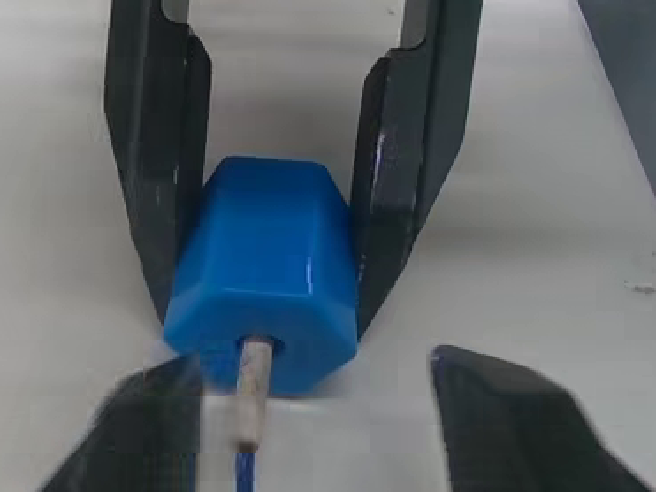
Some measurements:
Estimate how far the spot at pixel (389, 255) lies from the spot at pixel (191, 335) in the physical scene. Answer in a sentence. They're about 0.036 m apart.
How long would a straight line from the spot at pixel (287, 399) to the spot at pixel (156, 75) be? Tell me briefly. Estimated: 0.060 m.
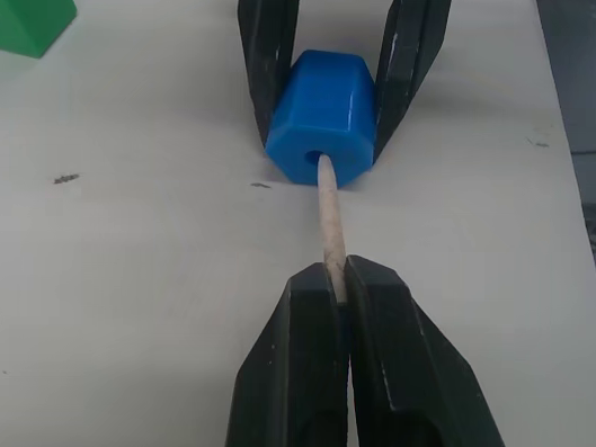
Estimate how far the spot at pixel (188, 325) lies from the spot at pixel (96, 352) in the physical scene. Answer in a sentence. They're about 0.025 m apart.
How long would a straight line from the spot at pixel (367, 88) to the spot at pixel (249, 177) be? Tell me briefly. Estimated: 0.046 m.
